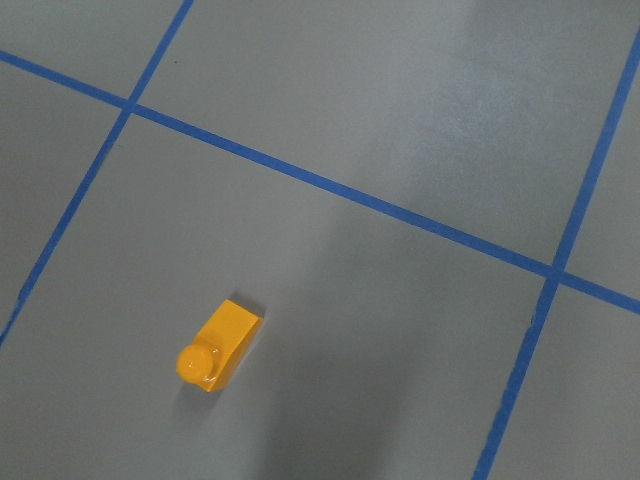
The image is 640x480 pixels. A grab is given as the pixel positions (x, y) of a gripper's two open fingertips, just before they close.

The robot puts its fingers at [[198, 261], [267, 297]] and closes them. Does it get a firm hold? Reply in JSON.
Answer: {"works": false, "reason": "misses"}

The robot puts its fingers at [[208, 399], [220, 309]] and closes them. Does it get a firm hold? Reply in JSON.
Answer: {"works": false, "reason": "slips"}

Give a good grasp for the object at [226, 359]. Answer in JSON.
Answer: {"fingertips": [[191, 325], [248, 361]]}

